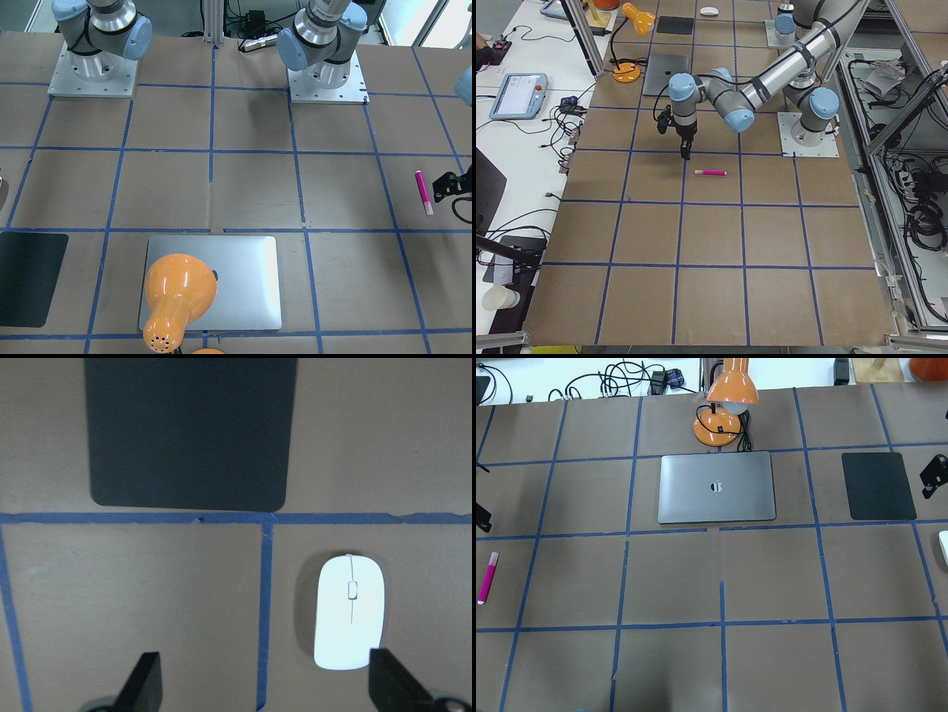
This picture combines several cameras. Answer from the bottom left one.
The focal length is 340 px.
* **fingertip-to-mouse at (351, 613) distance (cm):** 16
